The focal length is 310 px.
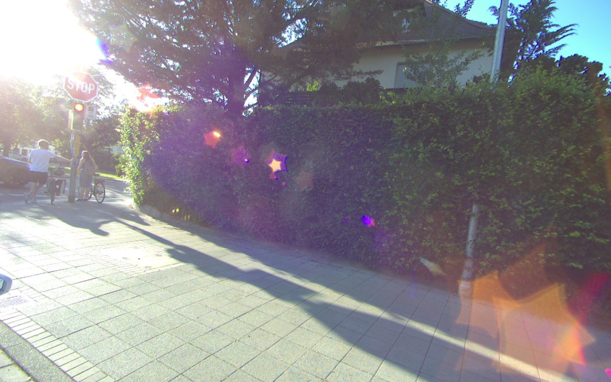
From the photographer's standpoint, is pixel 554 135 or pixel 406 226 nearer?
pixel 554 135

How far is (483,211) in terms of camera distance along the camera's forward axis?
4610mm

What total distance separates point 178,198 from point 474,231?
6.78 meters

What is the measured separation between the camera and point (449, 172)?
16.0ft

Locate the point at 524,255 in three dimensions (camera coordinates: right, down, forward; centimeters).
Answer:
(305, 75, 440)

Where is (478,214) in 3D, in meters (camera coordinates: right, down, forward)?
(2.57, 0.22, 4.70)

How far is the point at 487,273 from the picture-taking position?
15.1 feet

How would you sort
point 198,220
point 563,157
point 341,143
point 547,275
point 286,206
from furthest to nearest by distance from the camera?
point 198,220 > point 286,206 > point 341,143 > point 547,275 > point 563,157

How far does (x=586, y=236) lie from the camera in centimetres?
401

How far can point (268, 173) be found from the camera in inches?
255

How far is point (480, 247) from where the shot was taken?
4.70 metres

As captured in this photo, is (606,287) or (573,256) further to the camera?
(606,287)

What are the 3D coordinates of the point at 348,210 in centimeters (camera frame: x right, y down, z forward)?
(76, 19, 565)

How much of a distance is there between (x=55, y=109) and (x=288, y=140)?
1282 inches

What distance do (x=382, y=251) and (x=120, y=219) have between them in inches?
263

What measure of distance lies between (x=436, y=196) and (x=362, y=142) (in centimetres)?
151

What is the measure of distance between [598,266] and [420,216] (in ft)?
7.30

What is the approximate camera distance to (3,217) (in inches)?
274

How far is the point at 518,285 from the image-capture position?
4.52 m

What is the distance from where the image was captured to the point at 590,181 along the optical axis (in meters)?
4.08

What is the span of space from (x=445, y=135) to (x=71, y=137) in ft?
114

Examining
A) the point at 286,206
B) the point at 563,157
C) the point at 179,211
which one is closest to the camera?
the point at 563,157
